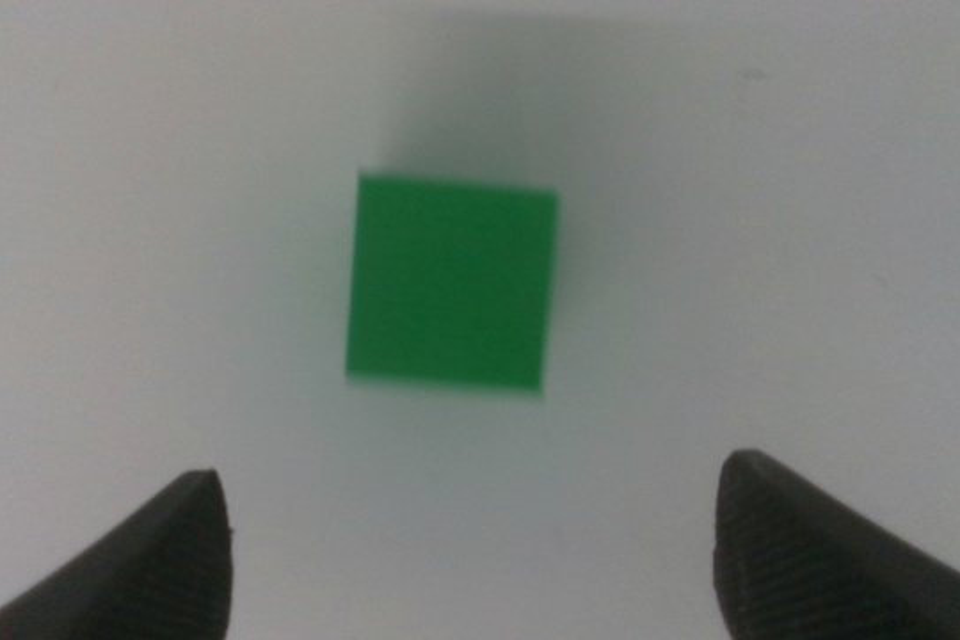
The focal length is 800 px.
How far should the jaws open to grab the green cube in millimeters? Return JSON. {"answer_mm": 48}
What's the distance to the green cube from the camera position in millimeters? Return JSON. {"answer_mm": 192}
